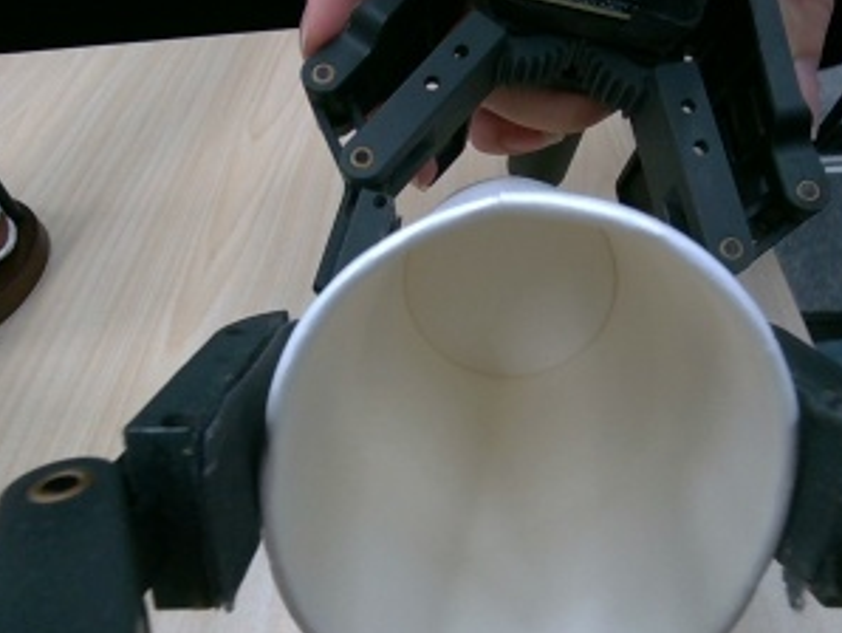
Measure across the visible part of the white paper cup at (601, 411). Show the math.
Actual size ~ 6.3 cm
Edges: (269, 411), (795, 411)
Size in pixels = 795 - 269 = 526 px
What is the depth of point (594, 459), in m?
0.101
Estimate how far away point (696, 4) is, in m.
0.128
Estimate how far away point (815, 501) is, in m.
0.071
